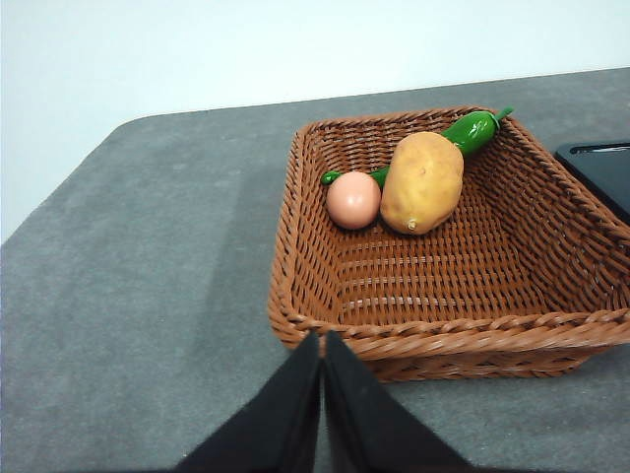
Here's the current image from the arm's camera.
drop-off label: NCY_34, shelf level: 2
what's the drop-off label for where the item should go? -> NCY_34
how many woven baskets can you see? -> there is one woven basket.
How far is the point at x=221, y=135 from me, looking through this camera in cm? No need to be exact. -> 62
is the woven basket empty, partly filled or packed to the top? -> it's partly filled, with a lot of free space left in it.
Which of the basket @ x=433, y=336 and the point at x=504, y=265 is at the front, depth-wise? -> basket @ x=433, y=336
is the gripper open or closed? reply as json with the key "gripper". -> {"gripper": "closed"}
